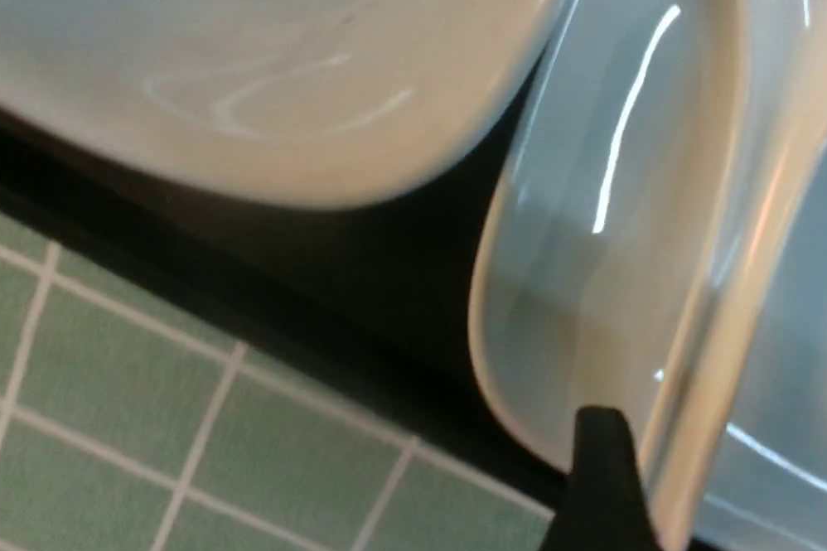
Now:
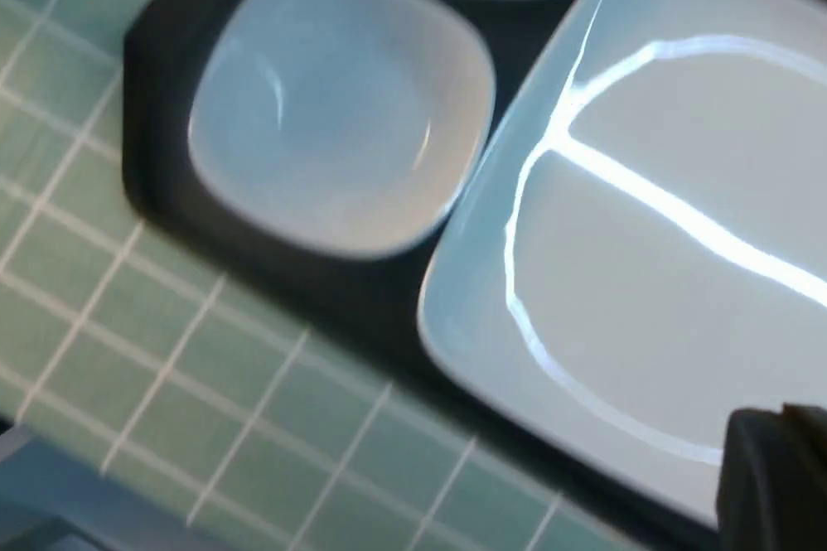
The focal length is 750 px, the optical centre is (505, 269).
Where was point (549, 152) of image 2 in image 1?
out of view
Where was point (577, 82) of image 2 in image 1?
out of view
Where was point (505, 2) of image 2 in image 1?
out of view
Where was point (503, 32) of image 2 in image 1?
out of view
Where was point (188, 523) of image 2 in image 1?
out of view
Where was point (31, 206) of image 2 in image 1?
out of view
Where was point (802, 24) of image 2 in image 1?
out of view
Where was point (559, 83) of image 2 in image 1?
out of view
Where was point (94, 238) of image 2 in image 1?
out of view
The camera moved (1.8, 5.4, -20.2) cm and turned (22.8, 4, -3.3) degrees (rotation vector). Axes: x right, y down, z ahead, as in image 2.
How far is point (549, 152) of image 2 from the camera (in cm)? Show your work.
In image 1: out of view, so can't triangulate
Depth: about 35.2 cm
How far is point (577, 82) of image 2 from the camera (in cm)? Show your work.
In image 1: out of view, so can't triangulate
Depth: about 35.2 cm
